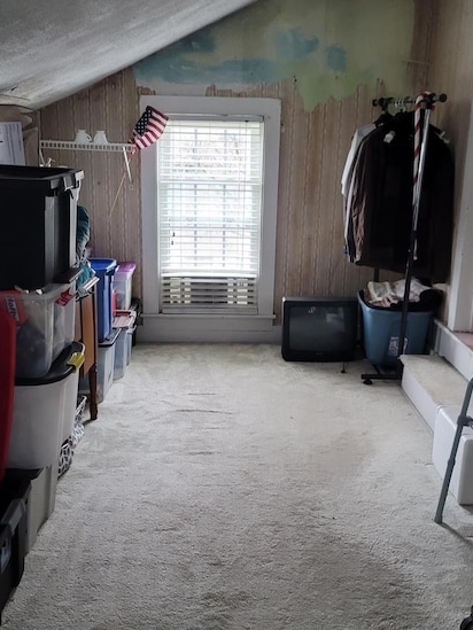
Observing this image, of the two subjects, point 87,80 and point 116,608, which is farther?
point 87,80

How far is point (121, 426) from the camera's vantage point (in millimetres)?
3472

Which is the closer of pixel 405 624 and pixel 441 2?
pixel 405 624

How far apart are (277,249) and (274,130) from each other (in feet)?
2.64

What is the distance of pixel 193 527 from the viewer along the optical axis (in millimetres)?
2580

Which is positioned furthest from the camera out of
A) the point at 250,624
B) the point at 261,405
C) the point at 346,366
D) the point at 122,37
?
the point at 346,366

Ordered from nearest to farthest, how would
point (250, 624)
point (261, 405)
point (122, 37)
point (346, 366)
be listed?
point (250, 624)
point (122, 37)
point (261, 405)
point (346, 366)

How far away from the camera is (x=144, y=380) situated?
164 inches

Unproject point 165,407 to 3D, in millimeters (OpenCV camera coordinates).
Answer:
(-385, 508, 3733)

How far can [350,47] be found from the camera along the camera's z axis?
14.8 feet

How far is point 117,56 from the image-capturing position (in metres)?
3.72

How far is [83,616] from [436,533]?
132 centimetres

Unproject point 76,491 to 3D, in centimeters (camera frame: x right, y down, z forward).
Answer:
(-66, 73, 282)

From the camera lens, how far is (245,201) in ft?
15.5

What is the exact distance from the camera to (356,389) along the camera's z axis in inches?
161

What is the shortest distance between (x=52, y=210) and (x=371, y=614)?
168cm

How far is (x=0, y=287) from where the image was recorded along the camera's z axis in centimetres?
231

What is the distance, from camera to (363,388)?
411cm

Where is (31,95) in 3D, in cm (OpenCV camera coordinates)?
(-108, -115, 365)

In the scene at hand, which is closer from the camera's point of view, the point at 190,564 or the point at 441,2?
the point at 190,564

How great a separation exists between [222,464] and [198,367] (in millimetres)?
1378

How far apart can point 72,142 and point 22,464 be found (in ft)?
9.06

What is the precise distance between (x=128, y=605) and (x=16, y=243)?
122 centimetres
